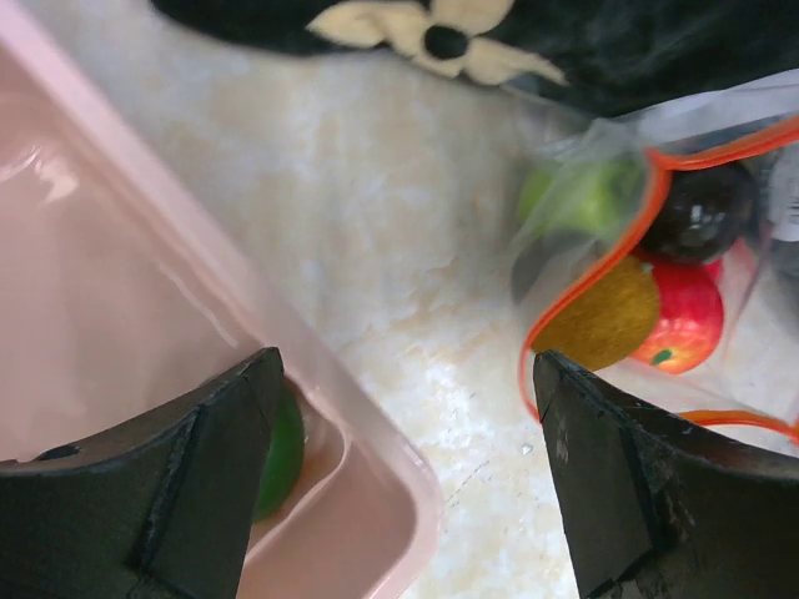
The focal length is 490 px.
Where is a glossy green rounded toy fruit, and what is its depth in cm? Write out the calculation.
Pixel: (276, 467)
Endpoints: (272, 513), (297, 403)
Span in the image = sqrt((297 - 272)**2 + (513 - 403)**2) = 113 px
True span ~ 6.2 cm
Depth = focal length * true span / span in the image = 490 * 6.2 / 113 = 26.9 cm
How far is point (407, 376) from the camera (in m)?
0.337
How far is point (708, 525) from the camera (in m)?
0.063
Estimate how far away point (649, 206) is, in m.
0.172
